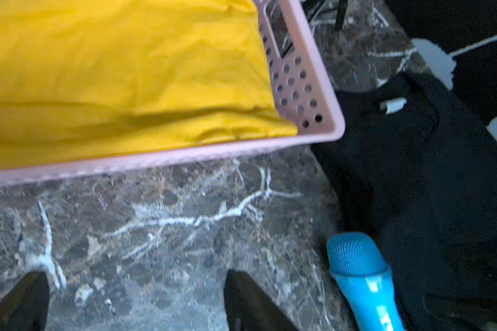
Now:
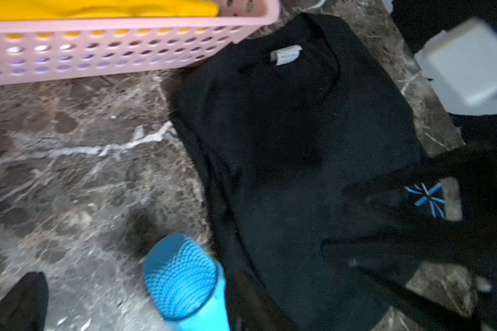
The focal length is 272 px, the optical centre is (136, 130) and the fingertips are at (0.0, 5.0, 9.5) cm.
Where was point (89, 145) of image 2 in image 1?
[186, 216]
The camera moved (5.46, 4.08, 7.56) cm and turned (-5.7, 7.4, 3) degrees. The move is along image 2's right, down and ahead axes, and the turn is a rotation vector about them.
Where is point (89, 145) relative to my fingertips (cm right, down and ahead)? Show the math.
Same point in image 1: (186, 216)
Lens distortion: small
With the camera's turn undone = (186, 216) rotated by (5.7, -7.4, -3) degrees = (153, 184)
Disparity in x = 153 − 89 = 64 px
Pixels from centre = 153 − 136 = 17 px
Depth = (focal length × move right − pixels from centre × move ahead) ÷ disparity = (272 × 5.46 − 17 × 7.56) ÷ 64 = (1485.12 − 128.52) ÷ 64 = 1356.6 ÷ 64 = 21.2 cm
Right of the camera = (x − centre x) × depth ÷ focal length = (89 − 136) × 21.2 ÷ 272 = -3.7 cm
Down from the camera = (y − centre y) × depth ÷ focal length = (145 − 130) × 21.2 ÷ 272 = 1.2 cm
Offset = (right, down, depth) − fingertips = (-3.7, 1.2, 21.2) − (0.0, 5.0, 9.5) = (-3.7, -3.8, 11.7) cm
If I closed now, would that point be between the fingertips? no
